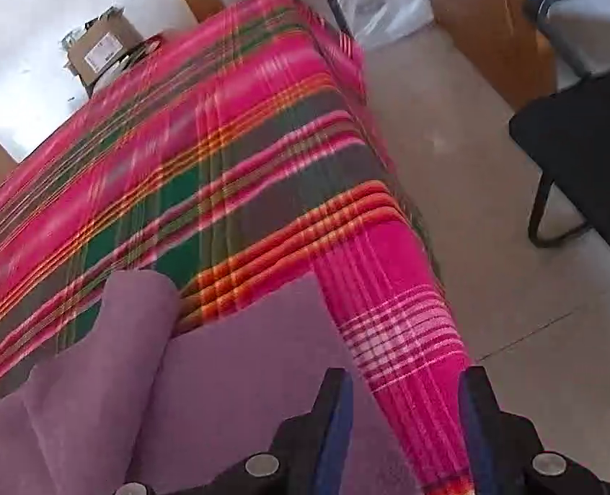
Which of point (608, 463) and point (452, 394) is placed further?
point (608, 463)

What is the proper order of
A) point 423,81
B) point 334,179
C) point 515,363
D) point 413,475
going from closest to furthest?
point 413,475 → point 334,179 → point 515,363 → point 423,81

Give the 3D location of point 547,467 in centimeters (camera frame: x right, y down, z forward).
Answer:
(4.4, 4.2, 6.7)

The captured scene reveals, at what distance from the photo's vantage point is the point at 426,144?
1.253 metres

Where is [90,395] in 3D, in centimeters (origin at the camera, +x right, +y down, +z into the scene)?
(-10.4, 6.5, 18.2)

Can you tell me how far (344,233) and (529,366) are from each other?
0.707m

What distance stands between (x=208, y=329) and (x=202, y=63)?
371 millimetres

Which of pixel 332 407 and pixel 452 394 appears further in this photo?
pixel 452 394

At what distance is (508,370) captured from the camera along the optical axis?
757 millimetres

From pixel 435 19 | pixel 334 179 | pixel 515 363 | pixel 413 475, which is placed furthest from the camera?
pixel 435 19

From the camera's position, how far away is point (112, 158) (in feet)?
1.385

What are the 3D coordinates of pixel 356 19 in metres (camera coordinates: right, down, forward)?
(0.174, -0.966, 1.699)

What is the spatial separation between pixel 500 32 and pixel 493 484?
120.4 centimetres

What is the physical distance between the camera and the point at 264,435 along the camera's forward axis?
0.521ft

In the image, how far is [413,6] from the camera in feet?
5.528

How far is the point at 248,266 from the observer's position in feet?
0.727

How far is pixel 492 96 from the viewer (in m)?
1.259

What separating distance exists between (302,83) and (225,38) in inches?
9.86

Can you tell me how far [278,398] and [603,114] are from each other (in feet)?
2.109

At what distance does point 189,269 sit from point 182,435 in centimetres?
9.6

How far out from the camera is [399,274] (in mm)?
176

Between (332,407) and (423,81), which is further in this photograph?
(423,81)

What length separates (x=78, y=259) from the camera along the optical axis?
32.9 centimetres
